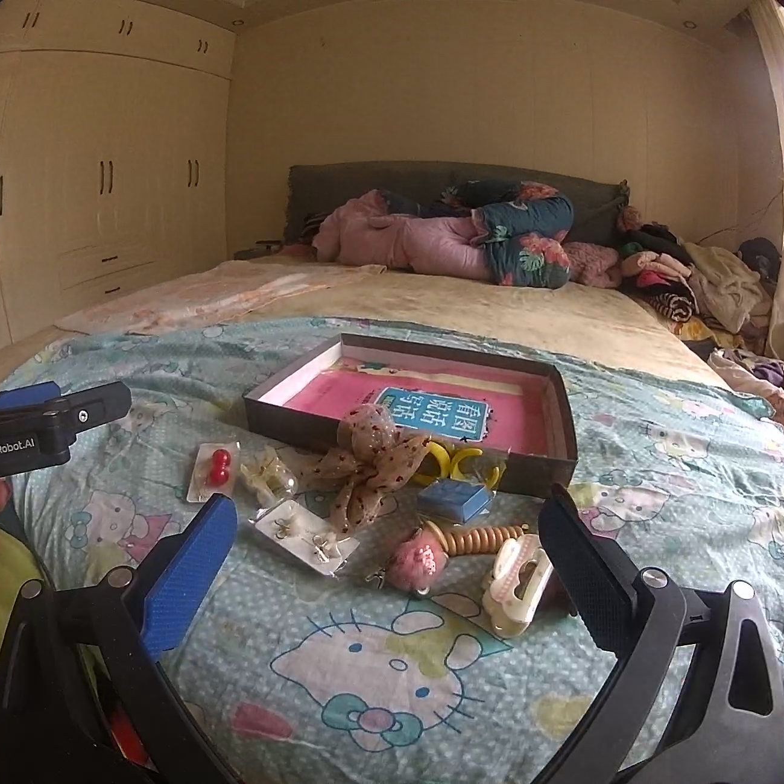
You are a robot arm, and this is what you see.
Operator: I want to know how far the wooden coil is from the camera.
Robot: 9 inches
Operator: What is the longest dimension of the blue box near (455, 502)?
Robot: 2 inches
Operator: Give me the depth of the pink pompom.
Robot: 8 inches
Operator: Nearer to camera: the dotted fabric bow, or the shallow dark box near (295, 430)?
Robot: The dotted fabric bow
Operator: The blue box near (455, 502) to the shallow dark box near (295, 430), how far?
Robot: 6 inches
